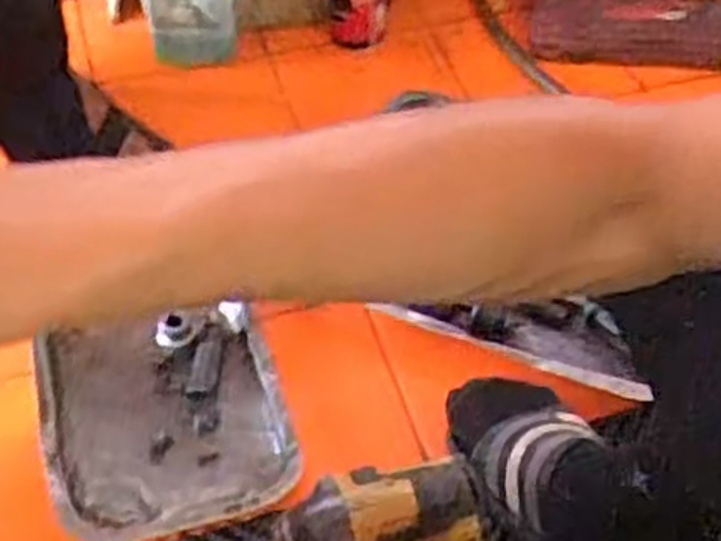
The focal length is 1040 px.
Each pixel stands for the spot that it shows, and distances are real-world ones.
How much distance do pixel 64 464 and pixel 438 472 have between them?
38.0 centimetres

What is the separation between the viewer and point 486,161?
0.37 meters

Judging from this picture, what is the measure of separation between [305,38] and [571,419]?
2.036 feet

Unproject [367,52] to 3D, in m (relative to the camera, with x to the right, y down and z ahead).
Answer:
(0.010, -0.254, 1.207)

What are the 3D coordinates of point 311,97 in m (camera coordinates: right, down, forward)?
(-0.055, -0.201, 1.211)

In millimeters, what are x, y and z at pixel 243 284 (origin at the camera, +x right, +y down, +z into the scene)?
(-38, 4, 351)

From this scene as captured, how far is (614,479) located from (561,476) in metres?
0.04

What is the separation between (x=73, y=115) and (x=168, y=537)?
1.449 feet

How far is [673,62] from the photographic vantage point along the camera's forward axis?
119.4cm

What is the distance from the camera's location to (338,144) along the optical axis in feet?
1.20

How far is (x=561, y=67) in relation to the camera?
1208 mm

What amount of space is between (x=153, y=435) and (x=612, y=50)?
2.281 ft

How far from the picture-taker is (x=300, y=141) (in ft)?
1.19

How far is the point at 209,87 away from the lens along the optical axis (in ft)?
3.88

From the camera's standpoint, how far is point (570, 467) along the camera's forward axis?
0.78 m

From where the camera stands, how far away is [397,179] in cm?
36.4

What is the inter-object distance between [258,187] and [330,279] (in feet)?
0.15

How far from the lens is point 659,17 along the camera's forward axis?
1.19 m
